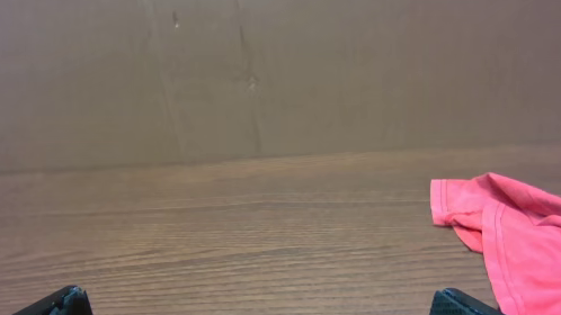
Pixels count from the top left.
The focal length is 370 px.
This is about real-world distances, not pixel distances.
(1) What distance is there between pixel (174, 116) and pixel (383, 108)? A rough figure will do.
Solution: 0.35 metres
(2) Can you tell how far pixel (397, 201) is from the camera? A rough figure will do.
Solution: 0.47 metres
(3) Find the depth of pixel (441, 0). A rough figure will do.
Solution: 0.52 metres
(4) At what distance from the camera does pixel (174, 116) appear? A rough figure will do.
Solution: 0.63 metres
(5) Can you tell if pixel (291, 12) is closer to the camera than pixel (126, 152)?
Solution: yes
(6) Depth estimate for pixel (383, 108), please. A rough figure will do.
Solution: 0.59 metres
